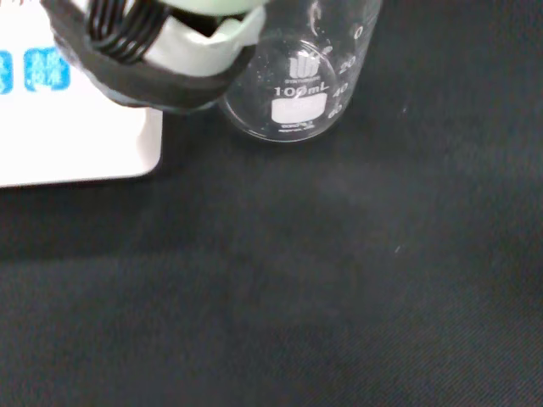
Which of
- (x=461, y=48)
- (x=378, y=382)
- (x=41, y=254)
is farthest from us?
(x=461, y=48)

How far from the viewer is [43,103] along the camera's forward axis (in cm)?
14.8

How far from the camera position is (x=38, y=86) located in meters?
0.149

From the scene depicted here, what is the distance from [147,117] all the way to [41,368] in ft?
0.242

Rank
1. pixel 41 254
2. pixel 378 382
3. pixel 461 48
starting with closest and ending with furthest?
pixel 378 382, pixel 41 254, pixel 461 48

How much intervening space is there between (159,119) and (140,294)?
0.178 feet

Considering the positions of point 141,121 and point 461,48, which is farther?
point 461,48

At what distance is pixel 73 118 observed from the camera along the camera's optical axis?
0.148 metres

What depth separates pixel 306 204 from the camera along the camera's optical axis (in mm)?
165

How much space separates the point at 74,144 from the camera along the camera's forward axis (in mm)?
146

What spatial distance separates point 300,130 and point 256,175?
0.022 metres

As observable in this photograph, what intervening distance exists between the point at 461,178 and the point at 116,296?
0.113 m

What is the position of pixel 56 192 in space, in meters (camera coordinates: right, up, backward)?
(-0.070, 0.004, -0.168)

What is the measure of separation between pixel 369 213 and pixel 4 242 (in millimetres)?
112

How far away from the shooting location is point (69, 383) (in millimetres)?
135

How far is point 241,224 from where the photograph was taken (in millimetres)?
161

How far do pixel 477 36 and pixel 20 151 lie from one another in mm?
172

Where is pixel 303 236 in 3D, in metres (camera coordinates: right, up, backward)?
(0.009, -0.010, -0.158)

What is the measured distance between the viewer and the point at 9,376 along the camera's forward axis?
0.136 m

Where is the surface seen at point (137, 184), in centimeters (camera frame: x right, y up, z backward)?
(-4.5, 0.7, -16.9)

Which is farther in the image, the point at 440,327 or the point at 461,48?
the point at 461,48

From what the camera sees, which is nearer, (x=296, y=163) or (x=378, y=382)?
(x=378, y=382)

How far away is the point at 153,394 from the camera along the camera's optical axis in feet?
0.436
